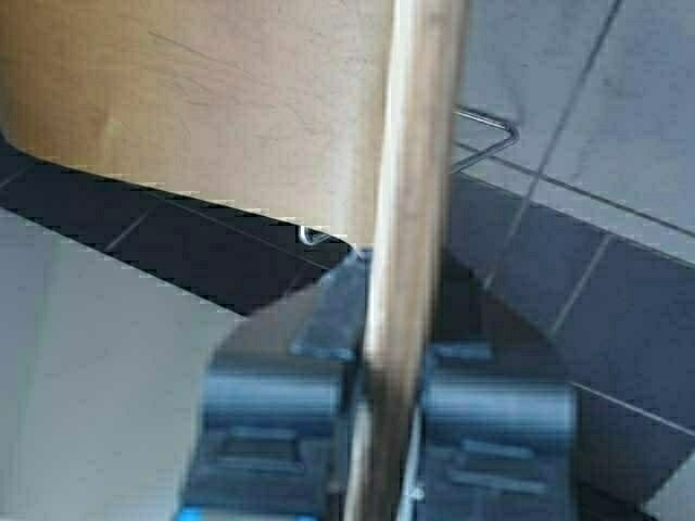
The estimated depth of the surface at [127, 288] from the camera is 1.026 m.
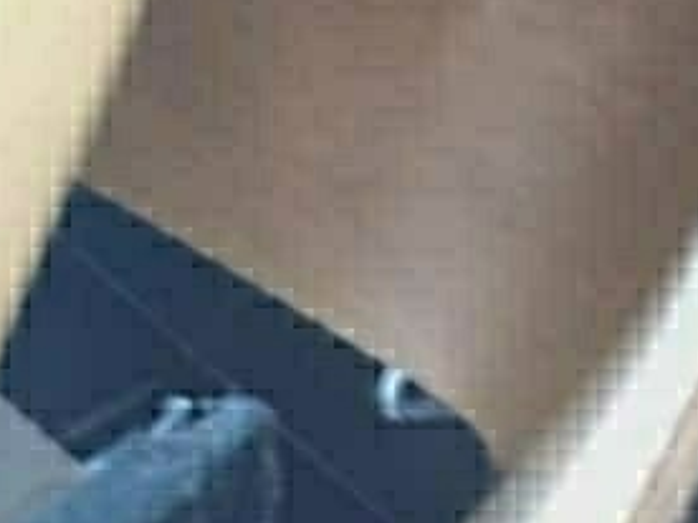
The estimated depth of the surface at [456, 473] from the camera is 1.199 m.
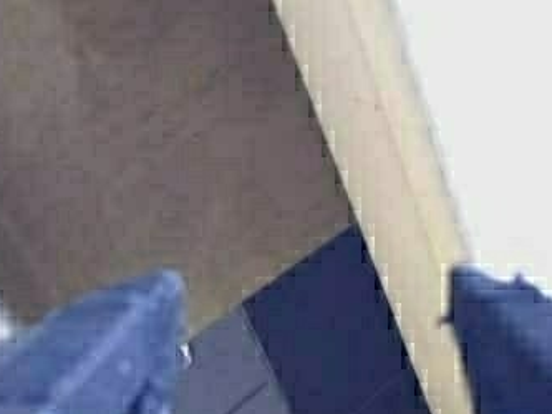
The estimated depth of the surface at [393, 45] from the camera is 0.324 m.
